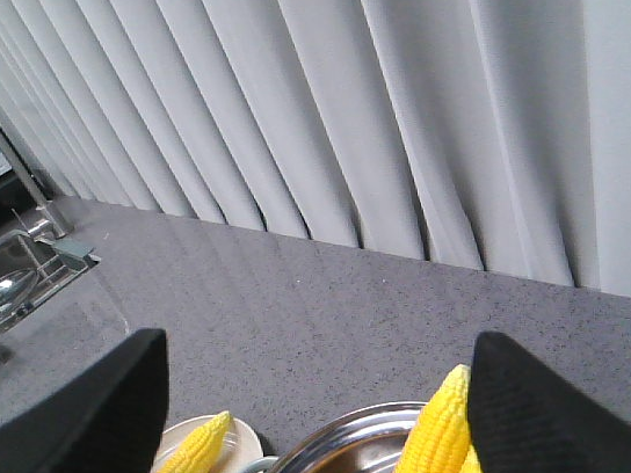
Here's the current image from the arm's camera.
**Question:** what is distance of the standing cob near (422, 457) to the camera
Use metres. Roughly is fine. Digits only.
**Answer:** 0.39

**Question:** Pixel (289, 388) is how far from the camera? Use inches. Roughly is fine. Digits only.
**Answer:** 28

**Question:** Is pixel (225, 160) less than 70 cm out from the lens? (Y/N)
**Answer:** N

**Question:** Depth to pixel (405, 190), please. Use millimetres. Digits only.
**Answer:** 790

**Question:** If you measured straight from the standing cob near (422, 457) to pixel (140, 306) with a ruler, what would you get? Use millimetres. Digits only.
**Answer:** 754

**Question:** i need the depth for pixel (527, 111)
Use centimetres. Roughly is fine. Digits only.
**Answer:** 59

